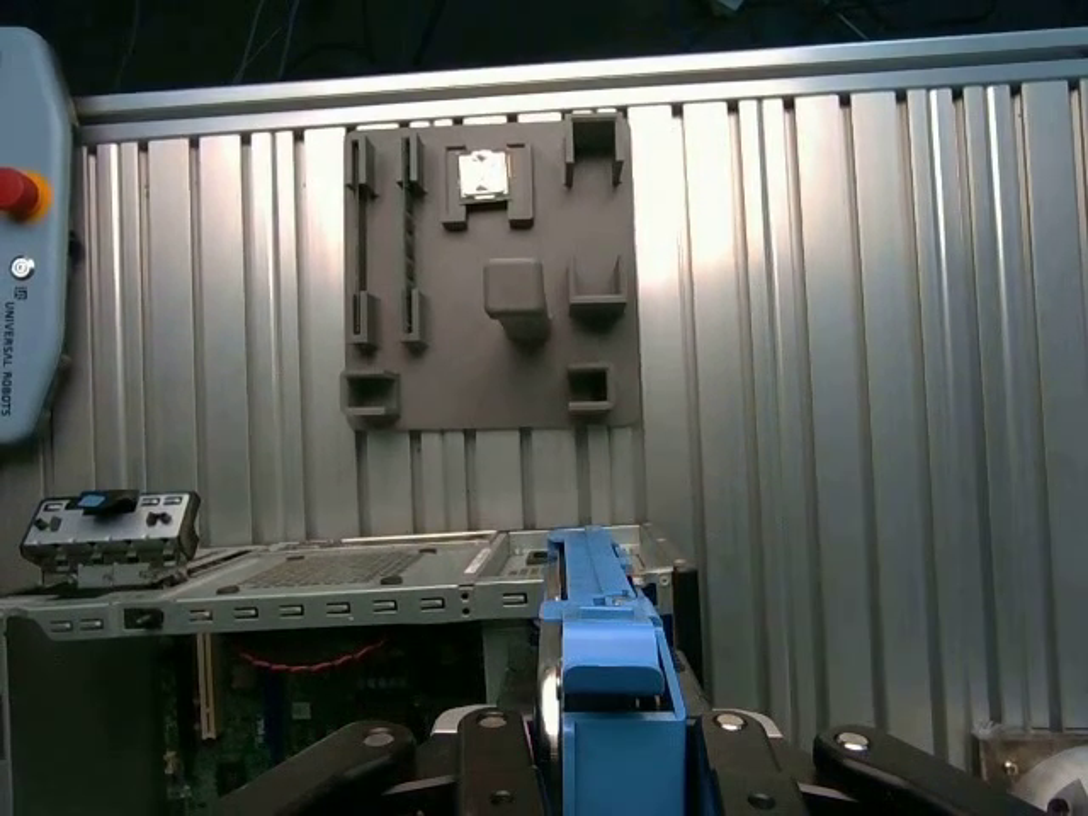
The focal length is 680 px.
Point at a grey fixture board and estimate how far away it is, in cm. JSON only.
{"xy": [493, 315], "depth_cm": 34.4}
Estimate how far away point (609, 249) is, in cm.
47.7
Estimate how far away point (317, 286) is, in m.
0.491
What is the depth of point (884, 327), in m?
0.472
